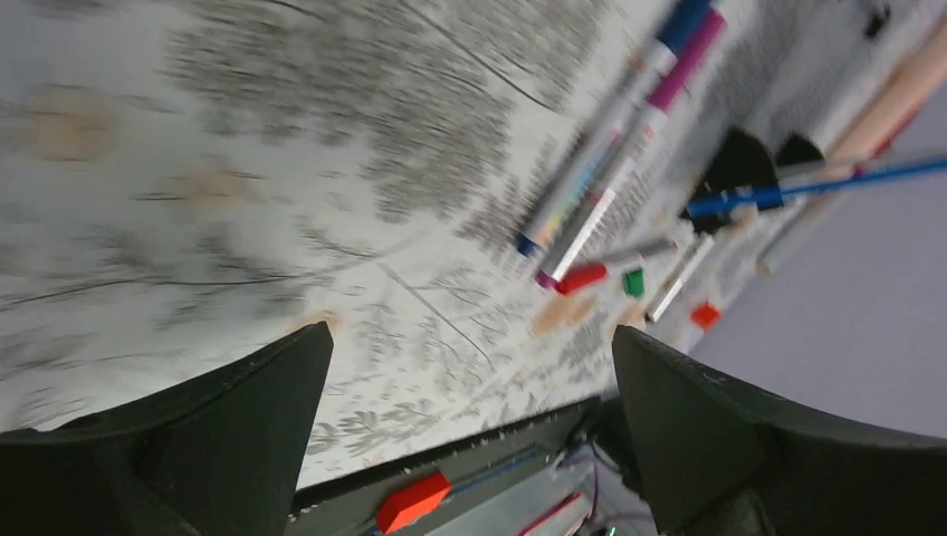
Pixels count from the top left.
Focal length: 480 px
Suppose the marker at 652,66 stays put and the gripper edges left from the camera's view. Does the gap between them shrink? no
A laser rangefinder at the camera fires one pulse that strikes both the marker at 652,66 and the green cap at 632,281. Does the reflection off the marker at 652,66 come back earlier? yes
Is the claim 'the green cap at 632,281 is nearer the camera than the marker at 652,66' true? no
If this image were displayed normally, would the green cap at 632,281 show up on the right or left half? right
